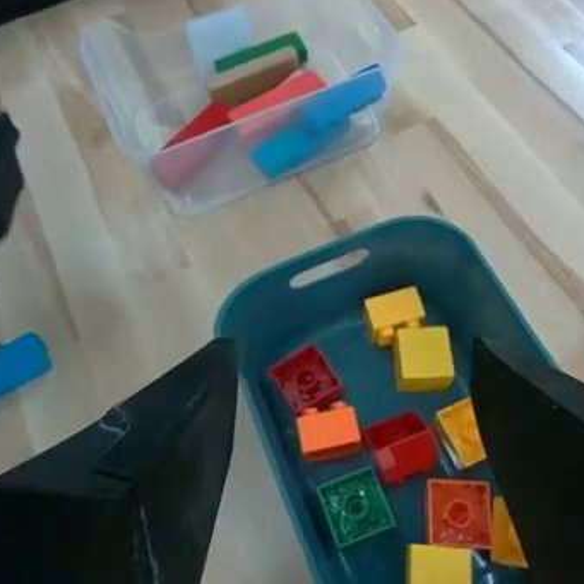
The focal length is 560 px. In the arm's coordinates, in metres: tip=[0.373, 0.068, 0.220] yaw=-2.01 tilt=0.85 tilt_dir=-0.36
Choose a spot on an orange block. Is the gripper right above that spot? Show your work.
Orange block: at (329, 437)
Where the gripper would land: (372, 490)
Error right in the image ≈ -0.022 m
Error up in the image ≈ 0.025 m
Image right, in the arm's axes = (cos(yaw), sin(yaw)) = (cos(-2.01), sin(-2.01)) = (-0.425, -0.905)
Image up, in the arm's axes = (-sin(yaw), cos(yaw)) = (0.905, -0.425)
Move = error right × image right + error up × image up = -0.022 × (-0.425, -0.905) + 0.025 × (0.905, -0.425) = (0.032, 0.009) m
Goal = tip + move = (0.373, 0.068) + (0.032, 0.009) = (0.405, 0.077) m
Length of the move = √(0.032² + 0.009²) = 0.033 m
Lined up (within 0.02 m)? 0.033 ≥ 0.02, so no
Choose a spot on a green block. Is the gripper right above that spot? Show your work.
Green block: at (353, 495)
Where the gripper would land: (372, 490)
Error right in the image ≈ -0.010 m
Error up in the image ≈ -0.002 m
Image right, in the arm's axes = (cos(yaw), sin(yaw)) = (cos(-2.01), sin(-2.01)) = (-0.425, -0.905)
Image up, in the arm's axes = (-sin(yaw), cos(yaw)) = (0.905, -0.425)
Move = error right × image right + error up × image up = -0.010 × (-0.425, -0.905) + (-0.002) × (0.905, -0.425) = (0.002, 0.010) m
Goal = tip + move = (0.373, 0.068) + (0.002, 0.010) = (0.375, 0.078) m
Length of the move = √(0.002² + 0.010²) = 0.010 m
Lined up (within 0.02 m)? 0.010 < 0.02, so yes
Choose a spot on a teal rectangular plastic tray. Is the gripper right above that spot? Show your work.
Teal rectangular plastic tray: at (280, 315)
Where the gripper would land: (372, 490)
Error right in the image ≈ -0.049 m
Error up in the image ≈ 0.092 m
Image right, in the arm's axes = (cos(yaw), sin(yaw)) = (cos(-2.01), sin(-2.01)) = (-0.425, -0.905)
Image up, in the arm's axes = (-sin(yaw), cos(yaw)) = (0.905, -0.425)
Move = error right × image right + error up × image up = -0.049 × (-0.425, -0.905) + 0.092 × (0.905, -0.425) = (0.104, 0.005) m
Goal = tip + move = (0.373, 0.068) + (0.104, 0.005) = (0.477, 0.073) m
Length of the move = √(0.104² + 0.005²) = 0.104 m
Lined up (within 0.02 m)? 0.104 ≥ 0.02, so no
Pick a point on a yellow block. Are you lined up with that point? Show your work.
Yellow block: at (422, 345)
Where the gripper would land: (372, 490)
Error right in the image ≈ 0.032 m
Error up in the image ≈ 0.077 m
Image right, in the arm's axes = (cos(yaw), sin(yaw)) = (cos(-2.01), sin(-2.01)) = (-0.425, -0.905)
Image up, in the arm's axes = (-sin(yaw), cos(yaw)) = (0.905, -0.425)
Move = error right × image right + error up × image up = 0.032 × (-0.425, -0.905) + 0.077 × (0.905, -0.425) = (0.056, -0.062) m
Goal = tip + move = (0.373, 0.068) + (0.056, -0.062) = (0.429, 0.006) m
Length of the move = √(0.056² + (-0.062)²) = 0.084 m
Lined up (within 0.02 m)? 0.084 ≥ 0.02, so no
